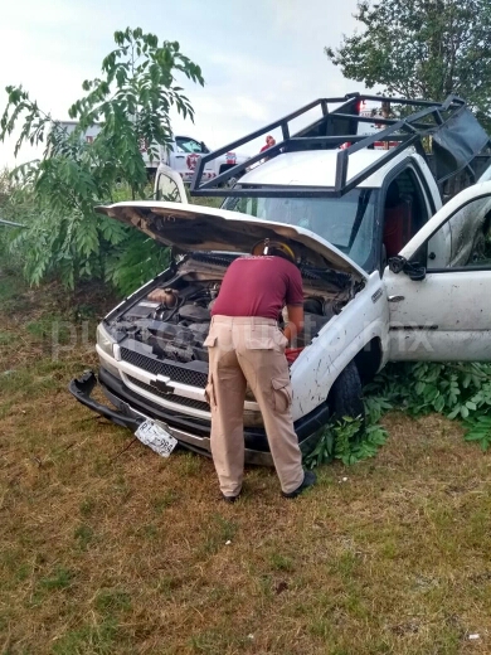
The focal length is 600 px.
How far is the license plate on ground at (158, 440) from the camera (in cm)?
389.6
